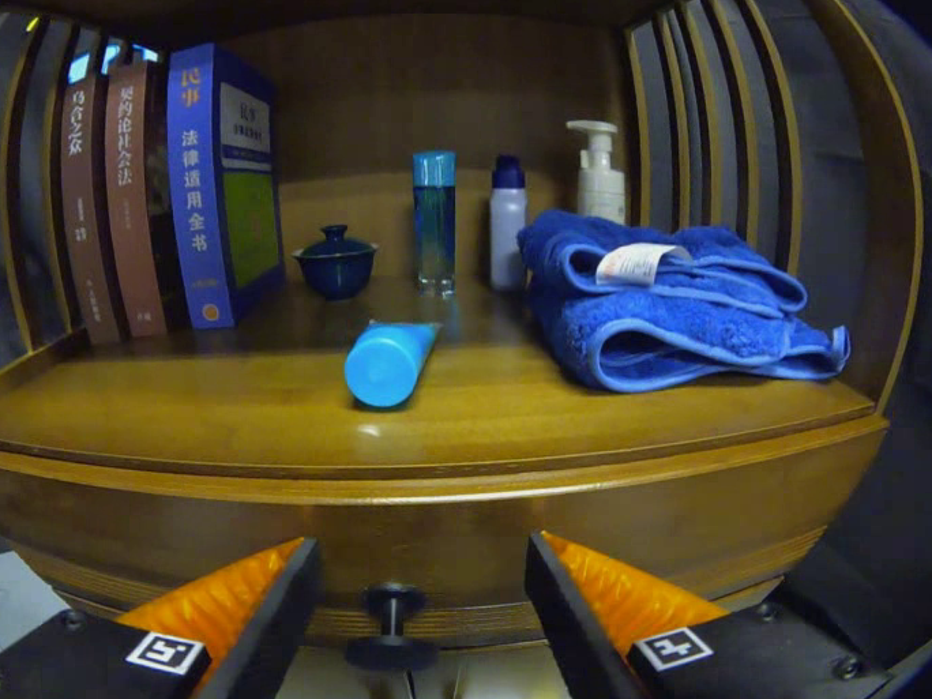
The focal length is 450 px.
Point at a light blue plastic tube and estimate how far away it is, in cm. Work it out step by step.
Location: (389, 361)
Edge pixels: (352, 347), (421, 374)
Size in the image = √((421 - 352)² + (374 - 347)²) = 74 px
Real size ≈ 3.1 cm
Distance = focal length × real size / size in the image = 450 × 3.1 / 74 = 18.9 cm
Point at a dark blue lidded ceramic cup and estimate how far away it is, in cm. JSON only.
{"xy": [335, 260], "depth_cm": 34.5}
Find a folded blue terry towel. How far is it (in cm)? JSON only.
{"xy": [672, 316], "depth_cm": 18.2}
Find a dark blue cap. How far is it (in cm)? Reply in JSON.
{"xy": [508, 175], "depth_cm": 34.2}
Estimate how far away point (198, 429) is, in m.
0.178
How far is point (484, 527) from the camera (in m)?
0.140
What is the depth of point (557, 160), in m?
0.412
